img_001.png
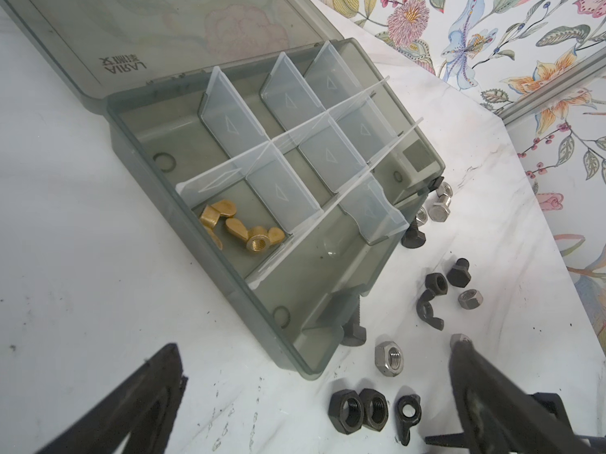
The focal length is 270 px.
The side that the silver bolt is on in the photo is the right.
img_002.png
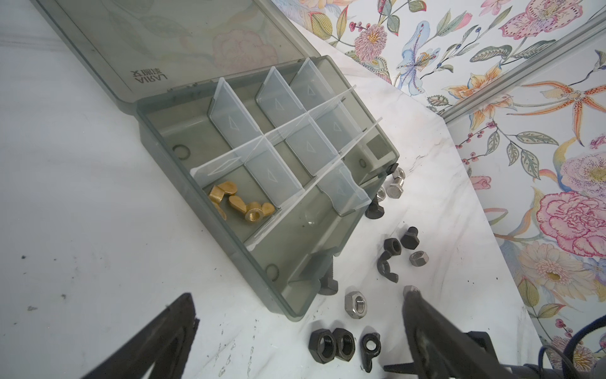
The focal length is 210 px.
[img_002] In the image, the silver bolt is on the right.
